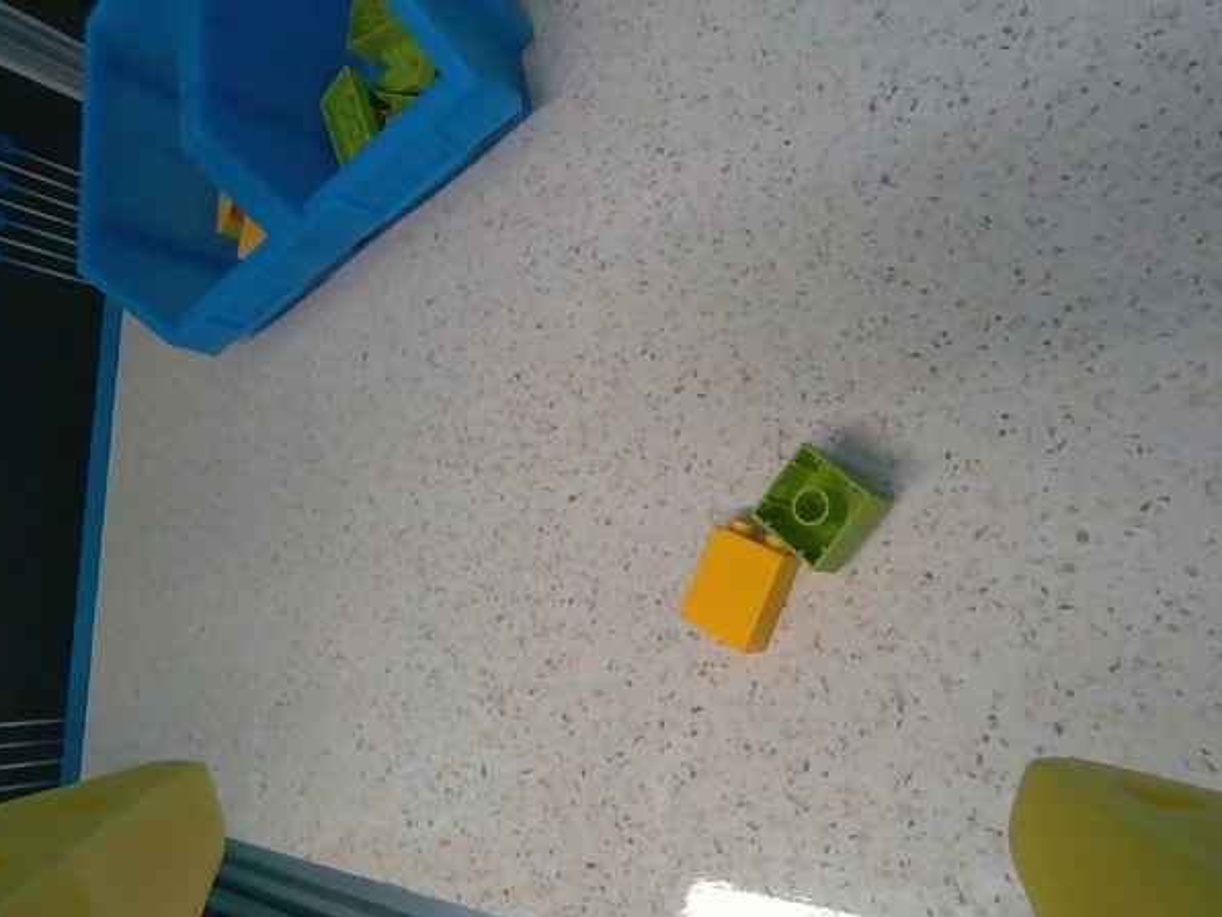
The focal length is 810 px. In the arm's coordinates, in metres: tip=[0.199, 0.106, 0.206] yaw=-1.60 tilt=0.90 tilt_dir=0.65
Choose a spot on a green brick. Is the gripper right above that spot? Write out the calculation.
Green brick: pixel (815, 507)
Going straight down, the gripper lands at: (1012, 705)
Gap right in the image ~ -0.053 m
Gap up in the image ~ 0.066 m
Image right, in the arm's axes = (cos(yaw), sin(yaw)) = (cos(-1.60), sin(-1.60)) = (-0.029, -1.000)
Image up, in the arm's axes = (-sin(yaw), cos(yaw)) = (1.000, -0.029)
Move = gap right * image right + gap up * image up = -0.053 * (-0.029, -1.000) + 0.066 * (1.000, -0.029) = (0.068, 0.051) m
New position = tip + move = (0.199, 0.106) + (0.068, 0.051) = (0.267, 0.157) m
Length of the move = sqrt(0.068**2 + 0.051**2) = 0.085 m
Lined up (within 0.02 m)? 0.085 >= 0.02, so no
